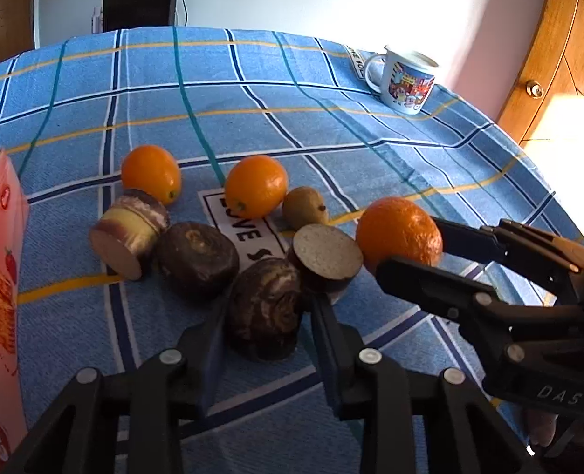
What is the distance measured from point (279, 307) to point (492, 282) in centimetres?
18.1

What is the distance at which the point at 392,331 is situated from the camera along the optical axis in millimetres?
138

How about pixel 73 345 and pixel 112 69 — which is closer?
pixel 73 345

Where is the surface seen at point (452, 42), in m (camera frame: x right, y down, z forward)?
(0.633, -0.733, 0.773)

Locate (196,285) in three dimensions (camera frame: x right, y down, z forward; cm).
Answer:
(-3.8, 2.0, 10.8)

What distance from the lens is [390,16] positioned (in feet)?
2.726

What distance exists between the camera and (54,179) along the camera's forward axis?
0.145m

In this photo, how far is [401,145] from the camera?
29.2cm

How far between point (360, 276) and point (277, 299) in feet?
0.234

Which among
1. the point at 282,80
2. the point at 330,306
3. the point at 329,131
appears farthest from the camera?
the point at 282,80

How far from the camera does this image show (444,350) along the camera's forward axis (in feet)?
0.448

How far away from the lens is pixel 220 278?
0.113 metres

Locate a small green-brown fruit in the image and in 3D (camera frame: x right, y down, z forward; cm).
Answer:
[304,207], at (0.7, -1.6, 15.6)

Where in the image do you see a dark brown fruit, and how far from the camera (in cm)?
[264, 308], 10.1 cm

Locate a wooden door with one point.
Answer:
(569, 52)

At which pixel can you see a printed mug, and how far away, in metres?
[402,85], 0.371 metres

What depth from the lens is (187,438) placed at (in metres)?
0.082

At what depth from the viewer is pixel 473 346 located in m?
0.083

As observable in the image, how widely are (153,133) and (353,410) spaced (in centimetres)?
23.2

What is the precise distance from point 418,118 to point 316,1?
968 mm

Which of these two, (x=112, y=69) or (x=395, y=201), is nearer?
(x=395, y=201)
